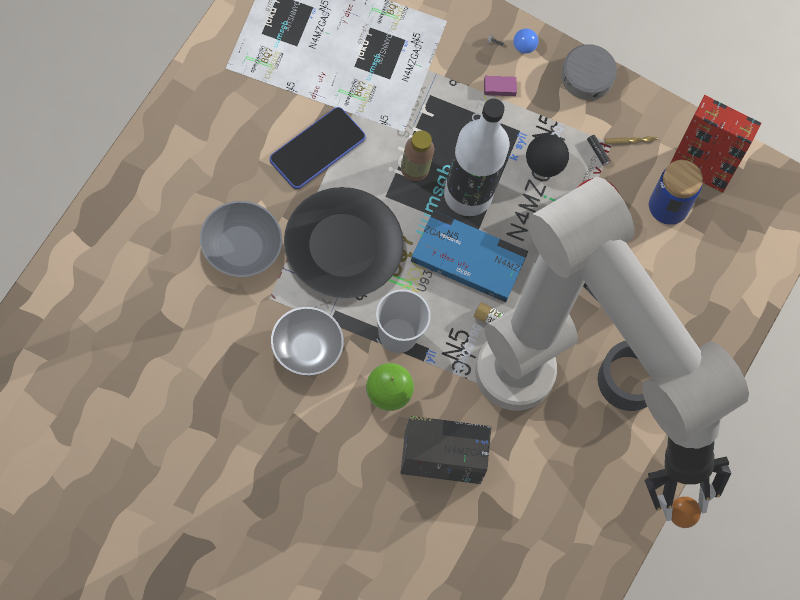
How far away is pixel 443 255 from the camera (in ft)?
10.82

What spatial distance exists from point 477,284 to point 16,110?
1.24m

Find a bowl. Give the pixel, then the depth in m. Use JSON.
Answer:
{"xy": [307, 341], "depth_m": 3.247}

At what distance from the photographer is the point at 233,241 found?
10.805 feet

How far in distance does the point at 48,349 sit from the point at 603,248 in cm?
93.6

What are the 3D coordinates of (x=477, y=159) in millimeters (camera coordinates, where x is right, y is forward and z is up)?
(113, 3168, 205)

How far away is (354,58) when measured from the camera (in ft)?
11.24

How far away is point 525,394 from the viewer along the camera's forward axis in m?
3.21

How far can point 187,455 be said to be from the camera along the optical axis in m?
3.17

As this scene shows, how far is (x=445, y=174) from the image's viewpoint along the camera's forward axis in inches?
132.68

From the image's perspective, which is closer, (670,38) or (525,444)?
(525,444)

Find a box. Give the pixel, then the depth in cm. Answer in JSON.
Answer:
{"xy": [469, 256], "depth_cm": 330.2}

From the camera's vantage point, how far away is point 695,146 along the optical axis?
130.65 inches

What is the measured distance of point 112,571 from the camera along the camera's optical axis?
3.10m

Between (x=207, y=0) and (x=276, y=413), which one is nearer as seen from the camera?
(x=276, y=413)

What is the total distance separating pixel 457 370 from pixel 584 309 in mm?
222

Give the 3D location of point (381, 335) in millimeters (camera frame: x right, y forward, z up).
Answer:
(-27, 3211, -52)

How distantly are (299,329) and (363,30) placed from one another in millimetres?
518

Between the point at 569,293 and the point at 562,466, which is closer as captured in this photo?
the point at 569,293
